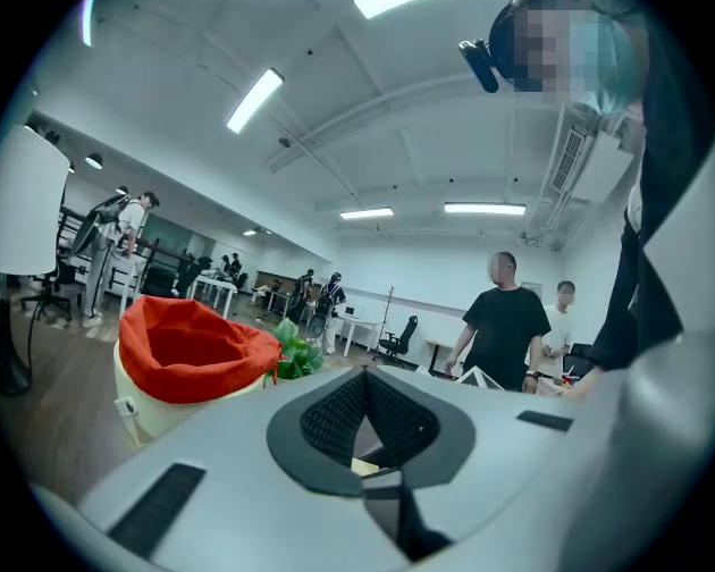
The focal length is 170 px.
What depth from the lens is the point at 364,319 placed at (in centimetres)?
426.7

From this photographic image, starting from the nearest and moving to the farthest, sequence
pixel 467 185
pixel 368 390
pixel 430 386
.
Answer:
pixel 430 386, pixel 368 390, pixel 467 185

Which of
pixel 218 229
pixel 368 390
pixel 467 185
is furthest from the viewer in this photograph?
pixel 218 229

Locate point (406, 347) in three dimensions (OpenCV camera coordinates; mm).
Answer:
(992, 1256, 3285)

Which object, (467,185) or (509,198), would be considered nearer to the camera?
(509,198)

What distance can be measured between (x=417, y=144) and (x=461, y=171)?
2.838ft

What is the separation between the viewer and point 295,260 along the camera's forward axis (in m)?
5.186

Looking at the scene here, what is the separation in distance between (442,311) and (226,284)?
14.375ft

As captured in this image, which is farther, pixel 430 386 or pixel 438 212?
pixel 438 212

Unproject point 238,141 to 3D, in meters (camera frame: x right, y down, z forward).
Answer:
(-2.387, -2.870, 2.378)

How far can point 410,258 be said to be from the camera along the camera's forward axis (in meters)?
4.048

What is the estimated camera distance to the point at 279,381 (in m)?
0.332

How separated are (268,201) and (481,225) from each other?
4642mm

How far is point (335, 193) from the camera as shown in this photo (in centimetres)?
369.7

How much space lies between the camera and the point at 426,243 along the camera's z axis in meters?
3.914

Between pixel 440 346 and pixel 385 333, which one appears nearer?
pixel 440 346

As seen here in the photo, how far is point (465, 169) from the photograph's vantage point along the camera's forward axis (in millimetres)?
2132

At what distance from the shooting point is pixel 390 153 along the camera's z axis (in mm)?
2364

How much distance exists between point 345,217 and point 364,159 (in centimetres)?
126.4

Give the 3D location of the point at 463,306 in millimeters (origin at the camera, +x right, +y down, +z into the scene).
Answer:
(2204, 448, 3217)

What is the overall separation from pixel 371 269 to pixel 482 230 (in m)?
2.795

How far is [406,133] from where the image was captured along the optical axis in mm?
1887

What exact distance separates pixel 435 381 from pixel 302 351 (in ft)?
1.230
